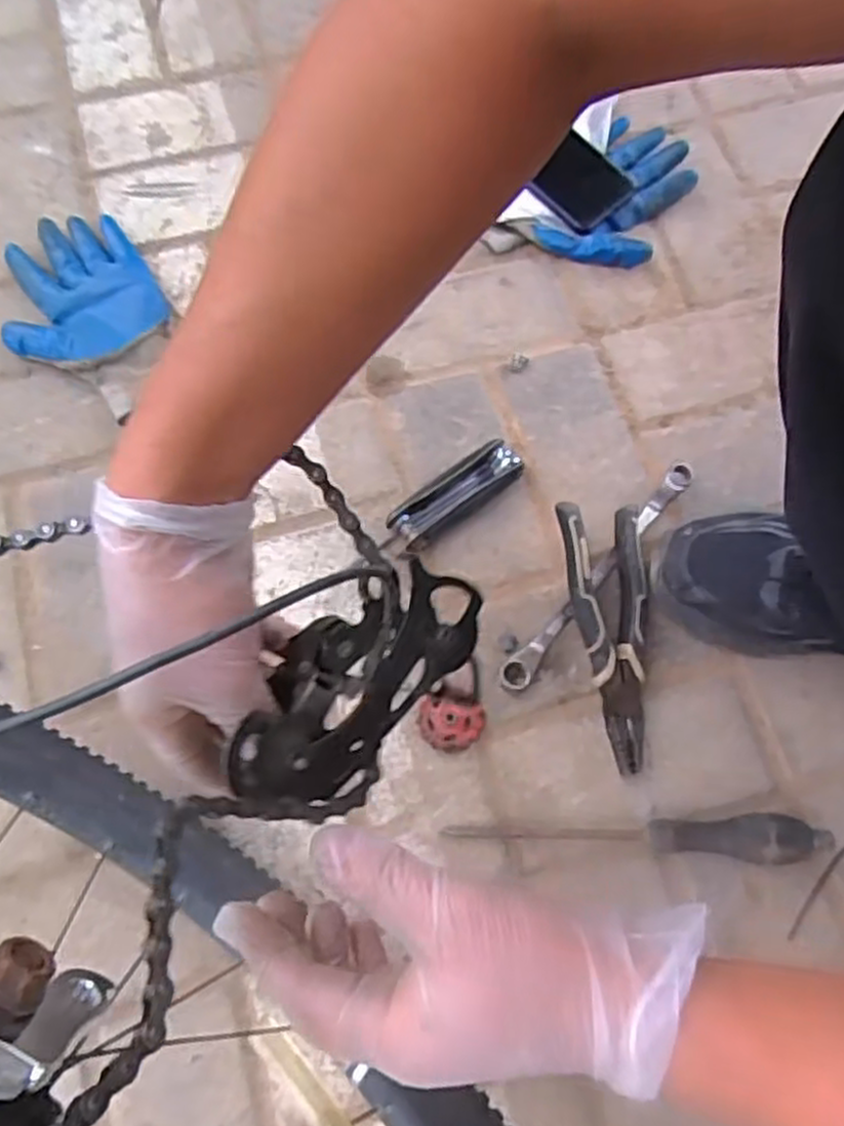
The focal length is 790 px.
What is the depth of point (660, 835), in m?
0.521
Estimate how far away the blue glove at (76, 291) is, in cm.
67.2
